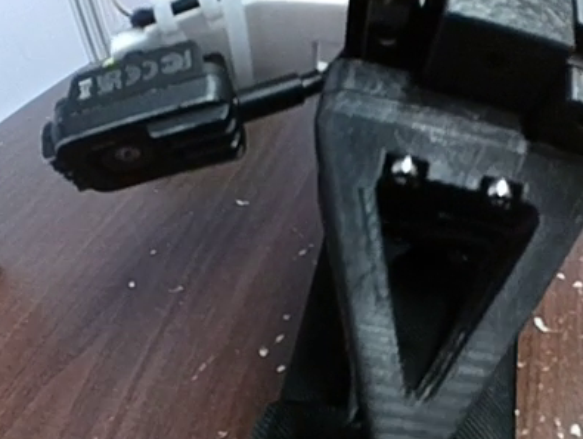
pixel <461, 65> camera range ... 9.3 cm
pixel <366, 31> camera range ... 10.2 cm
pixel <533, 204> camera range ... 9.3 cm
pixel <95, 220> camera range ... 26.4 cm
